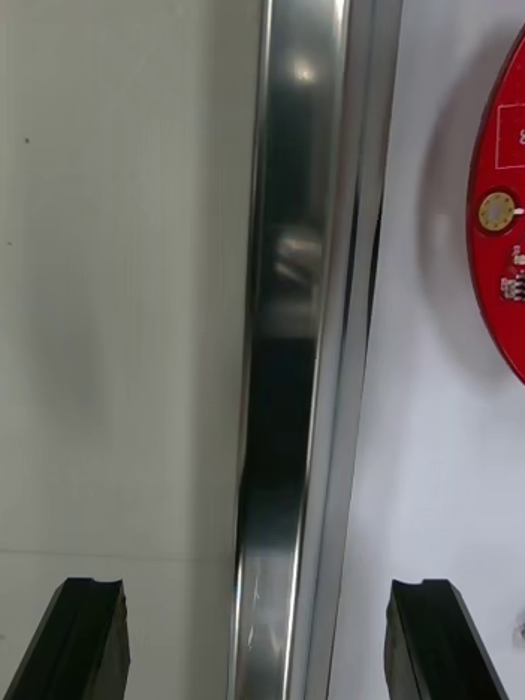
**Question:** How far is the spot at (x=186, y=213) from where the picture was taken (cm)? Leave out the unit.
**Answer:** 10.7

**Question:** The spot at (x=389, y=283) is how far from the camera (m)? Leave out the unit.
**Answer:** 0.110

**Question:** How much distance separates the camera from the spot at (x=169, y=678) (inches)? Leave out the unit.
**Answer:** 6.0

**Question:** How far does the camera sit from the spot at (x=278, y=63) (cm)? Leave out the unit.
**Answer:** 7.0

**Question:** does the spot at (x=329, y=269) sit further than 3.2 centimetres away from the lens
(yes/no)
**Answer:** Yes.

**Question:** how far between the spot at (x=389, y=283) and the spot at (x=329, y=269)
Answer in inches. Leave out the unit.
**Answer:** 1.3

